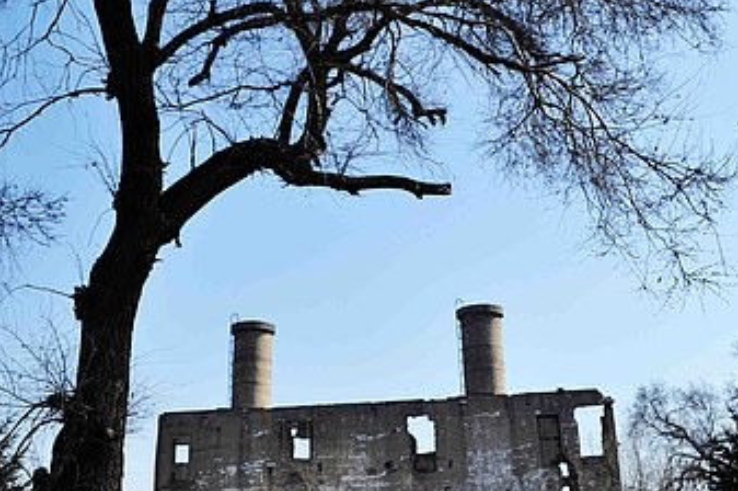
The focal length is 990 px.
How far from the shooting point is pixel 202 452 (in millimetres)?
42398

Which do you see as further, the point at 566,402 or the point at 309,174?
the point at 566,402

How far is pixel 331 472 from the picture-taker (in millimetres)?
41183

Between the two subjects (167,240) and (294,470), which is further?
(294,470)

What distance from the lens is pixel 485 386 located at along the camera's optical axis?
41.2 metres

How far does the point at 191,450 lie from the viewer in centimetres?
4254

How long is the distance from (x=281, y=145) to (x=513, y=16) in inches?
68.2

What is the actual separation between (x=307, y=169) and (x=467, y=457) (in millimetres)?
35613

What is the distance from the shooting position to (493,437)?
39.8 m

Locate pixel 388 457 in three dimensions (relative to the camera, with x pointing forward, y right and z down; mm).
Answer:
(40875, 780, 8501)

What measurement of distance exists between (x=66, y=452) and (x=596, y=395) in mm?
36471

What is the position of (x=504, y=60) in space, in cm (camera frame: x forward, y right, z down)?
(607, 84, -115)

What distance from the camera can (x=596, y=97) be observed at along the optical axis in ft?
20.2

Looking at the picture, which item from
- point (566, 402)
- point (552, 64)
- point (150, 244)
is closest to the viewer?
point (150, 244)

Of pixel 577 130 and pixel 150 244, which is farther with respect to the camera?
pixel 577 130

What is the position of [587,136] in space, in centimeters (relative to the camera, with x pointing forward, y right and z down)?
(621, 138, -69)

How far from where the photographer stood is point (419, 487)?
132 feet

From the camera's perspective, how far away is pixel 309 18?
526 cm

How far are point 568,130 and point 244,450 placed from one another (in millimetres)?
37575

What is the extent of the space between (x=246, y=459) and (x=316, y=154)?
1486 inches

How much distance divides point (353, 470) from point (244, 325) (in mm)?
7907

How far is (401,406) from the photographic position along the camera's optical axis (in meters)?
41.7

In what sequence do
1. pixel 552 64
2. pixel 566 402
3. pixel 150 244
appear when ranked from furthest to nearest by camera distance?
pixel 566 402, pixel 552 64, pixel 150 244
